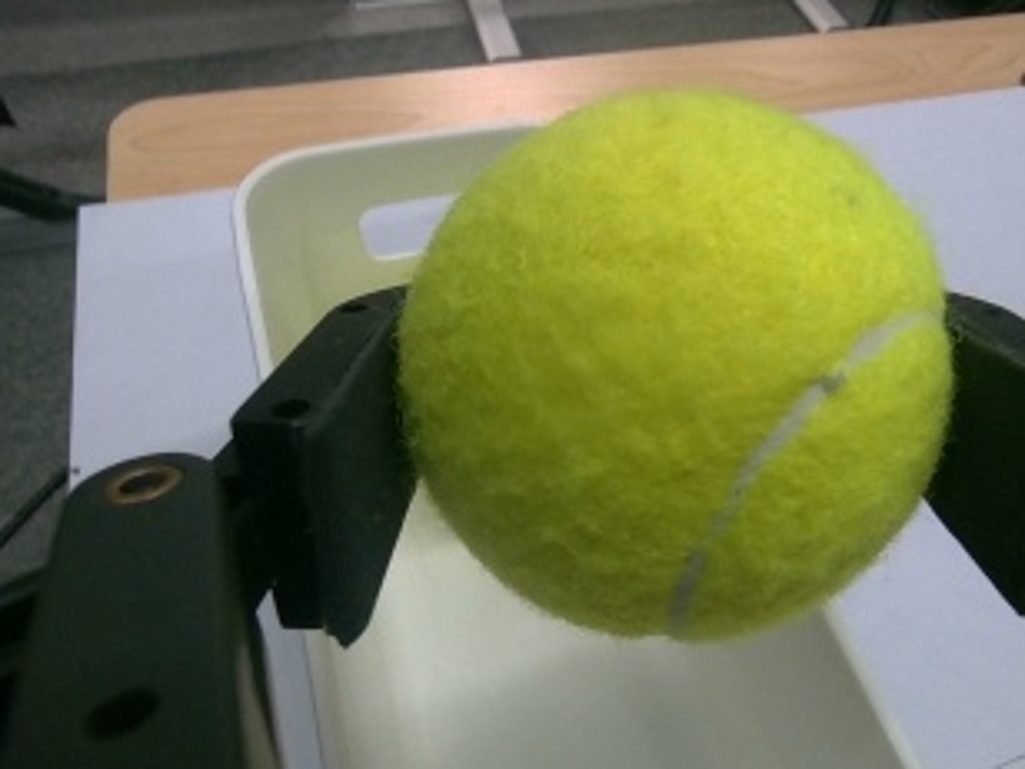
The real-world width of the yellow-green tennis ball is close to 0.053 m.
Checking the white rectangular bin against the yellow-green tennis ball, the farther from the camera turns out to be the white rectangular bin.
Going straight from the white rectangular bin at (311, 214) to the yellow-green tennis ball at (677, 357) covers 0.183 m.
